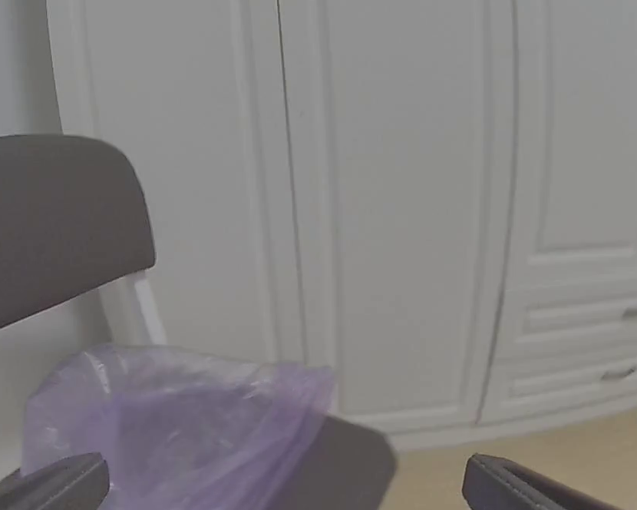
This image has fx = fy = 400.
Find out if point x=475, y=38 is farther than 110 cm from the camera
No.
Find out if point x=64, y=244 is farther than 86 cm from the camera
No.
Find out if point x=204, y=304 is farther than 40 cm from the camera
Yes.
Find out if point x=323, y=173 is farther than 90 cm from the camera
No.
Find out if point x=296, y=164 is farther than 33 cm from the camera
Yes.
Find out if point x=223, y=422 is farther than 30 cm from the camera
Yes.
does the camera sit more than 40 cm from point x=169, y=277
Yes.
